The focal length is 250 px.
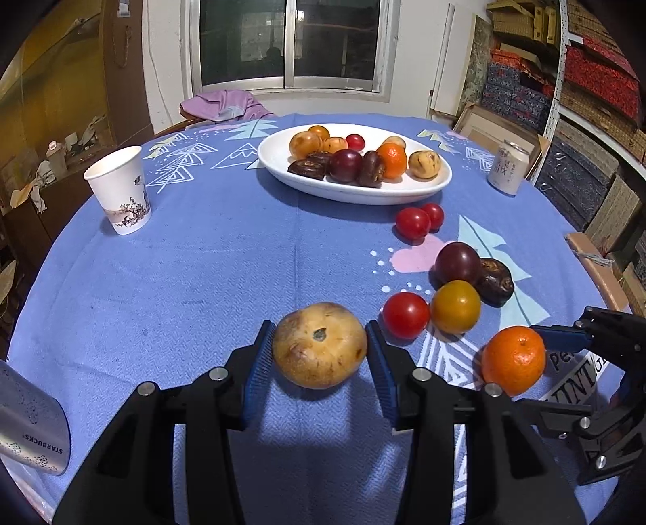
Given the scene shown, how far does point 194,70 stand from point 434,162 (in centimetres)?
147.1

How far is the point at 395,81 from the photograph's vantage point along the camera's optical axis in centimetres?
111.6

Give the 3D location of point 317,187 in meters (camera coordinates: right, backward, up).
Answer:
(-0.002, -0.220, 0.072)

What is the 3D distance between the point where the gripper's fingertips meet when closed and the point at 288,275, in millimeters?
69

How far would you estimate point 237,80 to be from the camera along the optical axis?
109.2cm

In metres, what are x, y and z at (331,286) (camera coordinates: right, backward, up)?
(0.009, -0.183, -0.015)

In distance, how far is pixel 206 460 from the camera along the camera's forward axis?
0.04 meters

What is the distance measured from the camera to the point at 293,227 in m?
0.23

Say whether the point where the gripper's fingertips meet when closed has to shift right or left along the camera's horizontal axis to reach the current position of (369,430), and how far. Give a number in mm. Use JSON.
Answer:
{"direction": "right", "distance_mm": 28}

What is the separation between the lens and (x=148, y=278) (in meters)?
0.18

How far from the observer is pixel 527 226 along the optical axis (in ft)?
0.90

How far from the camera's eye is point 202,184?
29.0cm

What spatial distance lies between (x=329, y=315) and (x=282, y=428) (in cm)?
6.9

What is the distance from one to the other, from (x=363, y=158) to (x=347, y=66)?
1.39 metres

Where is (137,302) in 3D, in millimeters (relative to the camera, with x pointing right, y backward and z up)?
(-146, -159, -29)

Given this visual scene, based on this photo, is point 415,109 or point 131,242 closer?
point 131,242

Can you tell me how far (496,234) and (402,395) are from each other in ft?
0.90

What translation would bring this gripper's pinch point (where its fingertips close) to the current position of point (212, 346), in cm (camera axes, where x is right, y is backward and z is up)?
(-6.9, -1.3, -1.7)

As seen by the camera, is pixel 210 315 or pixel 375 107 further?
pixel 375 107

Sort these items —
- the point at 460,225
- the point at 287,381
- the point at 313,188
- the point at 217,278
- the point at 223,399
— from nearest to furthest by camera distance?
the point at 223,399 < the point at 287,381 < the point at 217,278 < the point at 313,188 < the point at 460,225

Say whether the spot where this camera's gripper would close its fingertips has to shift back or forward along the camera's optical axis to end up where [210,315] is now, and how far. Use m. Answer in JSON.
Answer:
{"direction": "forward", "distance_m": 0.029}

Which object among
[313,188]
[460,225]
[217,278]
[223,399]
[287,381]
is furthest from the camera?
[460,225]

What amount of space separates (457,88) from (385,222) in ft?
5.31

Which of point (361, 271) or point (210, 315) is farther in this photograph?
point (361, 271)

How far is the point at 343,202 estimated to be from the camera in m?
0.24

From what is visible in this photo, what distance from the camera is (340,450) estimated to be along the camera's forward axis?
0.10 m

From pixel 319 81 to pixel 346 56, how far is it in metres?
0.24
